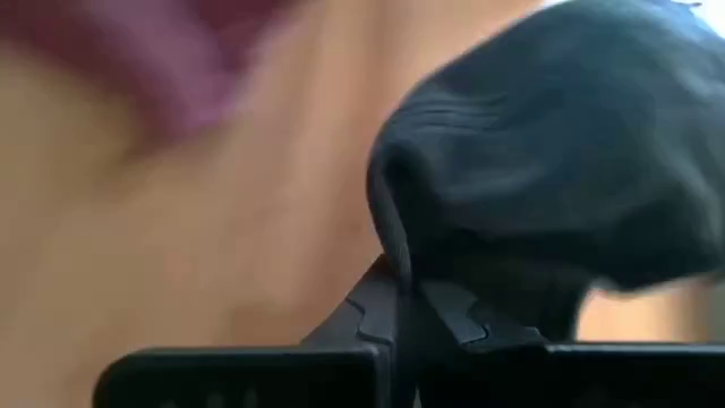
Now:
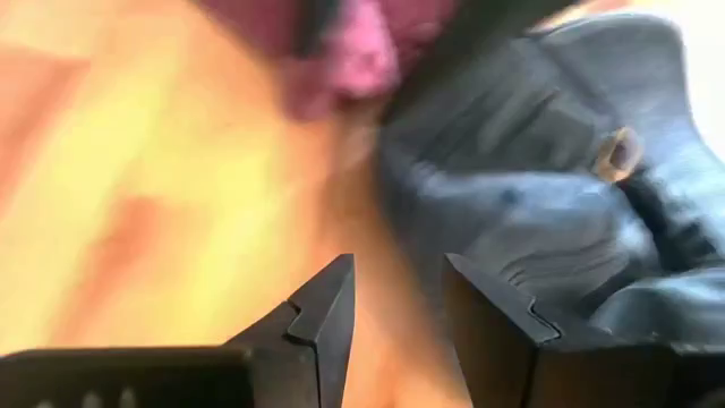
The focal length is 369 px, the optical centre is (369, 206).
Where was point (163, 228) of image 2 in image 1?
out of view
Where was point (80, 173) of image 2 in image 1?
out of view
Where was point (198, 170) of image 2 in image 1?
out of view
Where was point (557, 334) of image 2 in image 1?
on the gripper
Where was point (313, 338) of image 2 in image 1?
on the gripper
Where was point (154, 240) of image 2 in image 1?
out of view
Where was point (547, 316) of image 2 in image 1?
on the gripper
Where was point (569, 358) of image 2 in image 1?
on the gripper
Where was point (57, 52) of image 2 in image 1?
out of view
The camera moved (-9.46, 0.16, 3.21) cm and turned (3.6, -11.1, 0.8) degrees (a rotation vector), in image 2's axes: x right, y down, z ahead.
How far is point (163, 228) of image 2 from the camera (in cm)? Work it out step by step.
Same point in image 1: out of view, so can't triangulate
Estimated depth ≈ 15.1 cm
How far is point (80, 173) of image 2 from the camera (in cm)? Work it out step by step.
Same point in image 1: out of view, so can't triangulate
Estimated depth ≈ 15.2 cm
